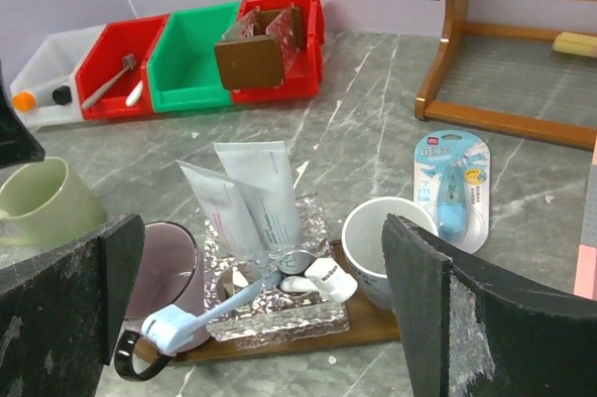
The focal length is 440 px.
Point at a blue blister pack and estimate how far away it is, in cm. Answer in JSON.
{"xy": [450, 180], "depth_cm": 45.2}
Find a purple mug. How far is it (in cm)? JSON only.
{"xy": [166, 267], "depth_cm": 42.1}
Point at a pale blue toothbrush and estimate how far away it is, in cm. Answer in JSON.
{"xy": [226, 307], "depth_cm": 30.5}
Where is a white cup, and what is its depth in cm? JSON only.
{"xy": [364, 239], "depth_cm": 35.0}
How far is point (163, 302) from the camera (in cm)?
41.8
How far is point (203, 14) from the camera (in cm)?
69.2
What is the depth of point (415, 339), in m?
0.113
